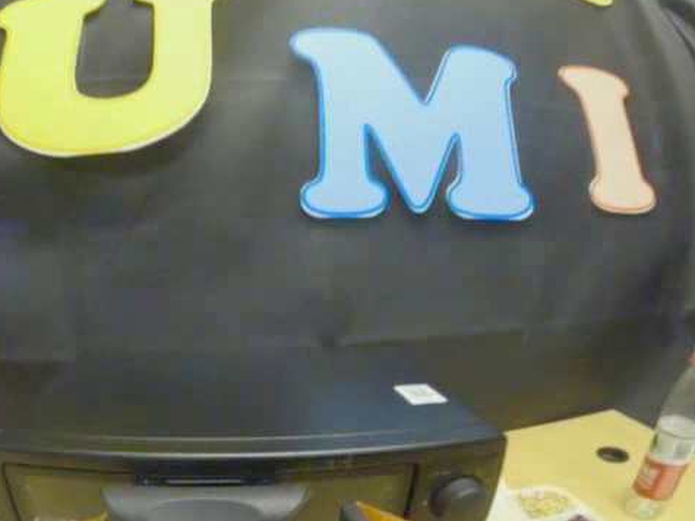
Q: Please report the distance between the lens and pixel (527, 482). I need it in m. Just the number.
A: 0.520
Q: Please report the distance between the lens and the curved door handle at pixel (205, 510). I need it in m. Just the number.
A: 0.220
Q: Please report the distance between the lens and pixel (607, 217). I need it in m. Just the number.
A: 0.772
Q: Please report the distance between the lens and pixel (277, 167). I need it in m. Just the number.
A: 0.608
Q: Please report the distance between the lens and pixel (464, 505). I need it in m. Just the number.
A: 0.273
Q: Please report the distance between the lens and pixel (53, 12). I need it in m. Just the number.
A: 0.511
